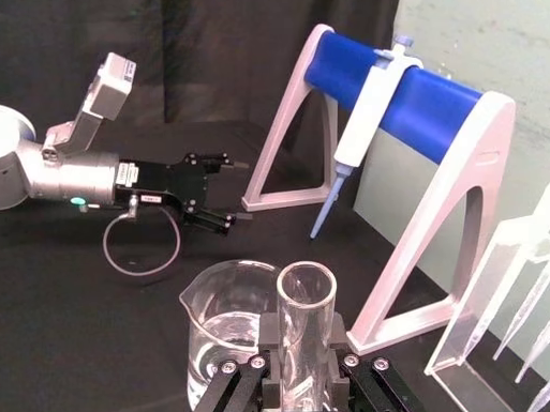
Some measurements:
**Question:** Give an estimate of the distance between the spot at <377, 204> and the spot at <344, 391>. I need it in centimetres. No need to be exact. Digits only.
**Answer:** 97

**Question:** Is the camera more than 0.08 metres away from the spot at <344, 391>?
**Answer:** Yes.

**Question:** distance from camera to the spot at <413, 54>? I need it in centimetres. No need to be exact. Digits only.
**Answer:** 90

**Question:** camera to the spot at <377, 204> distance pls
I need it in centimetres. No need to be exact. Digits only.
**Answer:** 108

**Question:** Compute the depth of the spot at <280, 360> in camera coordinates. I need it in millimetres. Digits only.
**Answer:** 142

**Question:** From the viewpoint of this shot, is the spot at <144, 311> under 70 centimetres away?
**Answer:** Yes.

